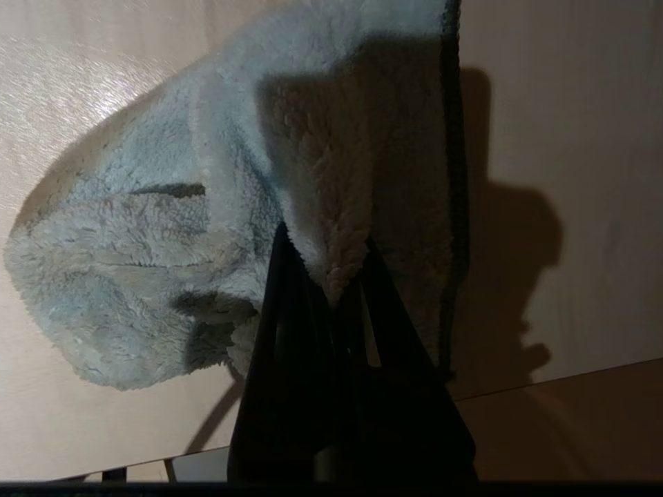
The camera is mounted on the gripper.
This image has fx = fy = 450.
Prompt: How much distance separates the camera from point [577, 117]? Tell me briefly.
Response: The estimated depth of point [577, 117] from the camera is 0.195 m.

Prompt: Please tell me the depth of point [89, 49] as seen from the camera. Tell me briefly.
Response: The range from the camera to point [89, 49] is 0.153 m.

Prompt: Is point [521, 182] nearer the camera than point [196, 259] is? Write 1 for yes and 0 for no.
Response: 0

